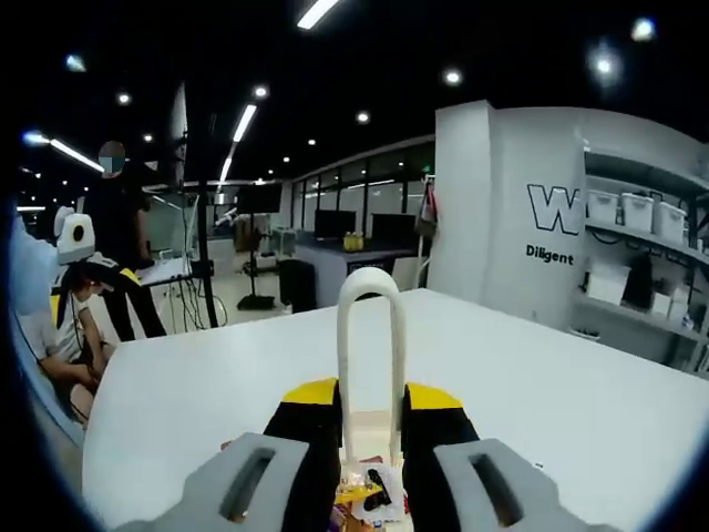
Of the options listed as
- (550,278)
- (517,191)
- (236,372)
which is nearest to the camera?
(236,372)

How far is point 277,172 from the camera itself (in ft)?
16.948

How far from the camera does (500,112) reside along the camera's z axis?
1.871 m

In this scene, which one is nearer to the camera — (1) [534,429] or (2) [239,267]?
(1) [534,429]

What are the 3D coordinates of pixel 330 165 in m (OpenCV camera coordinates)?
(-0.841, -2.544, 4.923)

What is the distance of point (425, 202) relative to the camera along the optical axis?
2420 mm

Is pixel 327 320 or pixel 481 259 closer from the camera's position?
pixel 327 320

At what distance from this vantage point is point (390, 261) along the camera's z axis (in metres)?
2.427

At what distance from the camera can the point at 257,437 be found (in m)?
0.053

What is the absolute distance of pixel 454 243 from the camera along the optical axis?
2349mm

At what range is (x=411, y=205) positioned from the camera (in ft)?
11.661

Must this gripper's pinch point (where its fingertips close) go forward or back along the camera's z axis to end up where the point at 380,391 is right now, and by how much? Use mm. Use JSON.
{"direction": "forward", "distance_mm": 253}

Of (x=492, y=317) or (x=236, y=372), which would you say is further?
(x=492, y=317)

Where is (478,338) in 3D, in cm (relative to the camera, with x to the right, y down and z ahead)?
(30.7, 17.3, 58.3)

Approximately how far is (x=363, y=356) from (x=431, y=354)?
15.7 cm

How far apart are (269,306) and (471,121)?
318.4 cm

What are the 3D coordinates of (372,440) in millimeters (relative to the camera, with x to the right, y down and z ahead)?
(8, 226, 265)

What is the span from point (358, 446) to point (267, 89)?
3.027 m

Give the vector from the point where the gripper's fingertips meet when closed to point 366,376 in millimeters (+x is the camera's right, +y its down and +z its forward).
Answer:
(-13, 137, 296)

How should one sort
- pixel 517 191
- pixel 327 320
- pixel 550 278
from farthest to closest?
pixel 517 191
pixel 550 278
pixel 327 320

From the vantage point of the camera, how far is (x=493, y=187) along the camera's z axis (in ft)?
6.608

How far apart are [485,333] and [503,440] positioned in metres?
0.405

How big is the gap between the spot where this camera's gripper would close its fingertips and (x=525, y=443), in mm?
316

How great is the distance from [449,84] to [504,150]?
1078mm

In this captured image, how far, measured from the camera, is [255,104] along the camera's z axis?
215.0 centimetres

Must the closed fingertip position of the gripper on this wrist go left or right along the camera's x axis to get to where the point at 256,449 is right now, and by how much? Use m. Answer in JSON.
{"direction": "left", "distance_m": 0.043}

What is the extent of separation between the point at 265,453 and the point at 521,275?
2.557 meters
